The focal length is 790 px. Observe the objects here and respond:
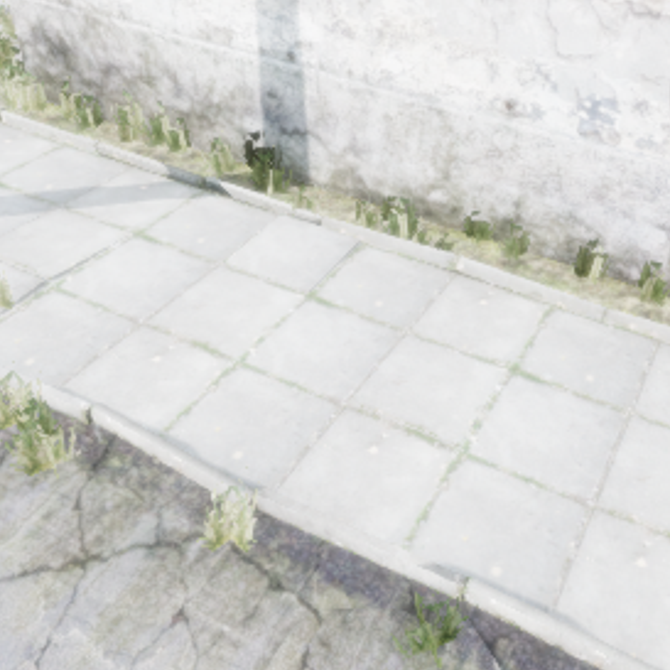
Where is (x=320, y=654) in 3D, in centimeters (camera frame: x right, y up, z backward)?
(-4, -174, -462)

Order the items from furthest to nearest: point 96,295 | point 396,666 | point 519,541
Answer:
point 96,295 > point 519,541 > point 396,666

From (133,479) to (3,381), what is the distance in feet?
3.78

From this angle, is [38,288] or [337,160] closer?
[38,288]

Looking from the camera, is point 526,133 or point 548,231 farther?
point 548,231

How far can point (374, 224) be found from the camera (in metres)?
8.03

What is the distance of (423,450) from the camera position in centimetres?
583

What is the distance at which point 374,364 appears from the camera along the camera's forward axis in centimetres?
655

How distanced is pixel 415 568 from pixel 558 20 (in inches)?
175

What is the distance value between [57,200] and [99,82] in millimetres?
1947

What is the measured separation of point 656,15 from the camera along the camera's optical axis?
5.70 m

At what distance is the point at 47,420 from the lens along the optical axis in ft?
19.5

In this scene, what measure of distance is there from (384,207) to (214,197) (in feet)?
6.08

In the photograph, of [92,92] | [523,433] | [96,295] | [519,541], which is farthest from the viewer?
[92,92]

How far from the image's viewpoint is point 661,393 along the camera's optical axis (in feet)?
20.1

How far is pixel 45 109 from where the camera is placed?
1033cm

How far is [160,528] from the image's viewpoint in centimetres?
547

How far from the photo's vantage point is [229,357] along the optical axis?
6690 millimetres

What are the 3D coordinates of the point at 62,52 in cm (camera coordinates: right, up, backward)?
(-317, 341, -979)

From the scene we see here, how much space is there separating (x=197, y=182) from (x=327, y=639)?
214 inches

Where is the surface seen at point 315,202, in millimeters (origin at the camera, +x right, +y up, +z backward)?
(-165, 1452, -8511)

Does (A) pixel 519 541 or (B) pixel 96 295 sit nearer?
(A) pixel 519 541

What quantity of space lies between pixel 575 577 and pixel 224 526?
7.33 feet
